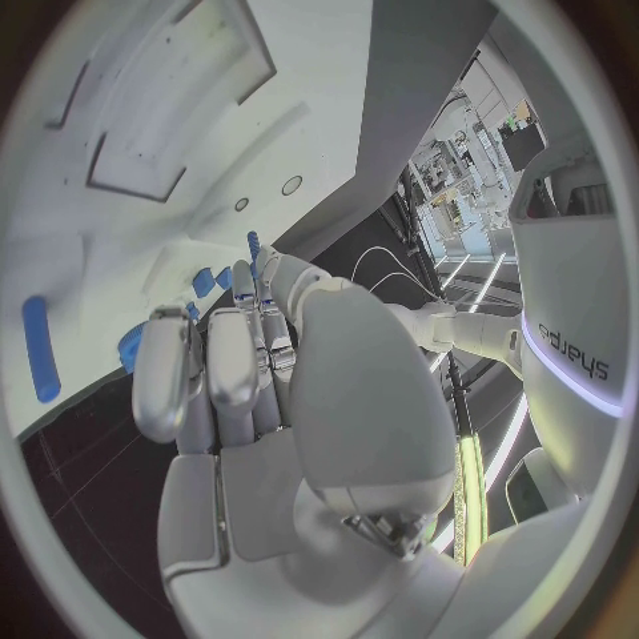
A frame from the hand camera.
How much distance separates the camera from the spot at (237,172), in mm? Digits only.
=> 95
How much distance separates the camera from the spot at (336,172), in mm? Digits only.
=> 183
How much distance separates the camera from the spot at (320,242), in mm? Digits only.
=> 487
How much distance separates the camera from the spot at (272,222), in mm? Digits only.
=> 194
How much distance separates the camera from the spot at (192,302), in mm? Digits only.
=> 193
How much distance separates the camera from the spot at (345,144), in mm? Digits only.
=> 143
